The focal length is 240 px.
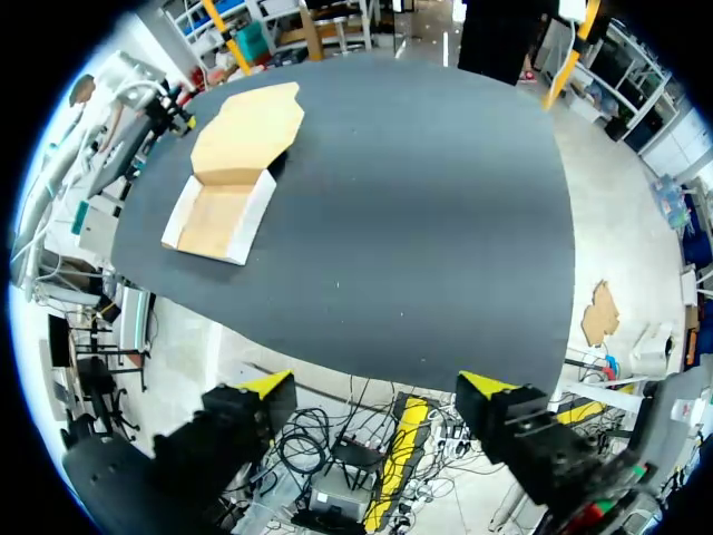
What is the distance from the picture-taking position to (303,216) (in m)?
0.314

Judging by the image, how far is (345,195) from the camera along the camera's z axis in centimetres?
31.4

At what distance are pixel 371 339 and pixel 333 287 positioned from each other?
0.265ft

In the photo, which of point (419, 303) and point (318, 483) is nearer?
point (419, 303)

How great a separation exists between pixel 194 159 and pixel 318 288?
380 millimetres

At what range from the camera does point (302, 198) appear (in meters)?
0.320

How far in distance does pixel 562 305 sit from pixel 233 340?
133.8 cm

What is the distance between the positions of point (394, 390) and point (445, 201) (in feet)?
2.783

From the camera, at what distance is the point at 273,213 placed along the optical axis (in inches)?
12.61

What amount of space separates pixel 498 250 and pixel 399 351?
0.189 meters

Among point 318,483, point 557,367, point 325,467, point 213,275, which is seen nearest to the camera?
point 557,367

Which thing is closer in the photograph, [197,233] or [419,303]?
[419,303]

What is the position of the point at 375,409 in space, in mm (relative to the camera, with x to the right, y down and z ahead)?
(14, 523, 893)

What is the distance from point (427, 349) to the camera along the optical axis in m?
0.272

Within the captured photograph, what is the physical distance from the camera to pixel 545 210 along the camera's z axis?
0.940 feet

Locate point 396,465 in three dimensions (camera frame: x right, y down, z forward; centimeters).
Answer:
(10.8, 82.9, 84.5)

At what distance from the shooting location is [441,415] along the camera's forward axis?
2.953 ft

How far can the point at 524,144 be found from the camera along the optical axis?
1.023 ft

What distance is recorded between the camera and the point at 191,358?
1.083m

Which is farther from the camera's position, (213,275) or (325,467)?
(325,467)

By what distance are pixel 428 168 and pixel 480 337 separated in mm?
250

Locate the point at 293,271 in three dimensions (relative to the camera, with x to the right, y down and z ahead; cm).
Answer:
(-10.7, -2.0, 30.2)

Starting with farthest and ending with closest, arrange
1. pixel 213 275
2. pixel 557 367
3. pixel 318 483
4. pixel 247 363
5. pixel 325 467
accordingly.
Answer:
pixel 247 363 > pixel 325 467 > pixel 318 483 > pixel 213 275 > pixel 557 367
